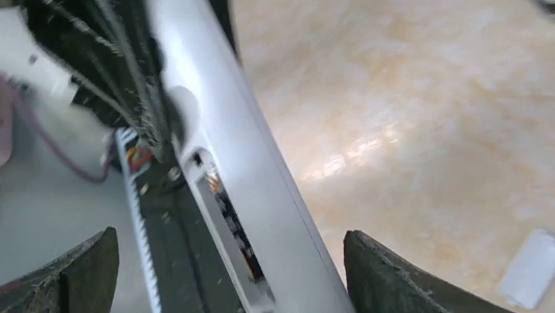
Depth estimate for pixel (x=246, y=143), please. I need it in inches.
approx. 5 inches
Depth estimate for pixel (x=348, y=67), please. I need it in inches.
approx. 19 inches
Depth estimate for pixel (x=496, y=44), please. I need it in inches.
approx. 17 inches
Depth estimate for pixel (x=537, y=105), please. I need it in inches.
approx. 16 inches
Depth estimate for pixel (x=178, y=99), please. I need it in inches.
approx. 5 inches
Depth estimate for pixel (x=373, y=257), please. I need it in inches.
approx. 5 inches
